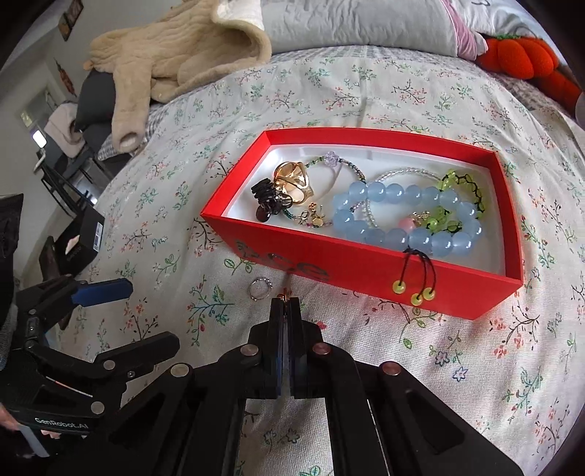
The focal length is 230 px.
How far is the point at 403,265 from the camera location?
8.2 centimetres

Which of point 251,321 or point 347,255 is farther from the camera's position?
point 251,321

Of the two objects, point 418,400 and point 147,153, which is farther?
point 147,153

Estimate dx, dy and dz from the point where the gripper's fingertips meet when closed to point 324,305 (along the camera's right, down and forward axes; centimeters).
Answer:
(2.2, -0.1, 0.4)

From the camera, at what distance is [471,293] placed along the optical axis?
2.95 inches

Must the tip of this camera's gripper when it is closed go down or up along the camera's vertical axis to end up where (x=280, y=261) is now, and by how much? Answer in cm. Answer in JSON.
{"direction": "up", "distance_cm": 2.8}

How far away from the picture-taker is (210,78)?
0.434 m

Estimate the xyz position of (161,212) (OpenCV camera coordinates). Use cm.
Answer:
(-15.6, -4.3, 24.8)

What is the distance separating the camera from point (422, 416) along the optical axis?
0.147 feet

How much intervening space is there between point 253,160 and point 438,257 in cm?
14.1

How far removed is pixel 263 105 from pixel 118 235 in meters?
0.330

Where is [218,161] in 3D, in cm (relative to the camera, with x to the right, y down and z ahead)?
(-8.4, -10.7, 25.6)

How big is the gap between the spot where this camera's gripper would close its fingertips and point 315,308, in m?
0.018

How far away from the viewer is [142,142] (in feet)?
2.063

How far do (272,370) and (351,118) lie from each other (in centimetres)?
29.0

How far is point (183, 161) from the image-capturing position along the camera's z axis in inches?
11.77

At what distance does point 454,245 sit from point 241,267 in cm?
14.5

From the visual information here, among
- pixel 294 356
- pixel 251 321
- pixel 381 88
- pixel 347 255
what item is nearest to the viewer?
pixel 294 356

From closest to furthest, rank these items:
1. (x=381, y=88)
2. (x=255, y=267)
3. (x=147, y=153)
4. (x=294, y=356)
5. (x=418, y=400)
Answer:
(x=418, y=400)
(x=294, y=356)
(x=255, y=267)
(x=381, y=88)
(x=147, y=153)

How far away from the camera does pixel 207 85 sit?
0.447 metres

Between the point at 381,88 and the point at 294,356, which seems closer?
the point at 294,356

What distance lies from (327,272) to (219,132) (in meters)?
0.315

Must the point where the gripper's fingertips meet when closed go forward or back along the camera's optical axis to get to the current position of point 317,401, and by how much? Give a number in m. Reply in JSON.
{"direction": "back", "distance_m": 0.028}

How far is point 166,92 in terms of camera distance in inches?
26.19

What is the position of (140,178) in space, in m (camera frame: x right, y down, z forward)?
(-0.259, -0.123, 0.325)

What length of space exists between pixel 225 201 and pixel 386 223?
0.103m

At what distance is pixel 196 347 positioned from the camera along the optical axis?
0.145 m
